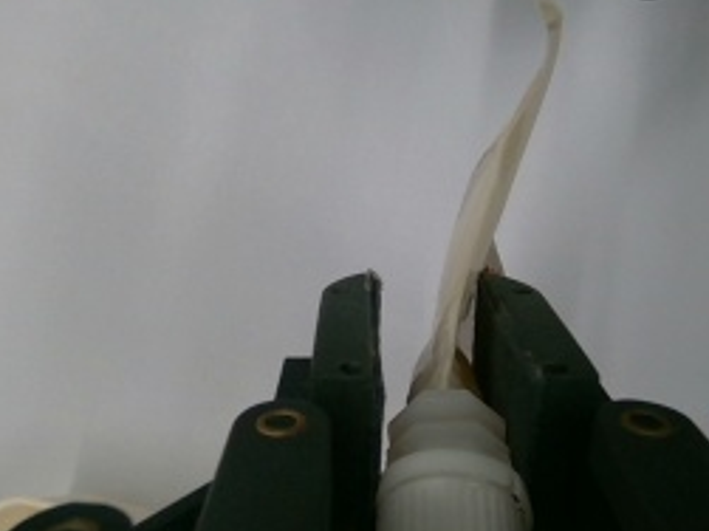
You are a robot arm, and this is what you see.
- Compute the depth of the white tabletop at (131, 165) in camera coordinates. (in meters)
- 0.340 meters
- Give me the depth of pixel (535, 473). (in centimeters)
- 7.8 centimeters
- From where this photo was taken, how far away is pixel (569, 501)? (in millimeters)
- 79 millimeters
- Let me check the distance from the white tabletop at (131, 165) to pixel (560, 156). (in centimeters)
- 22.6 centimeters
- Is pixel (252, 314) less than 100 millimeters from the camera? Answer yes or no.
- No
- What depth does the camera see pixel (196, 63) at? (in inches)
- 13.5 inches
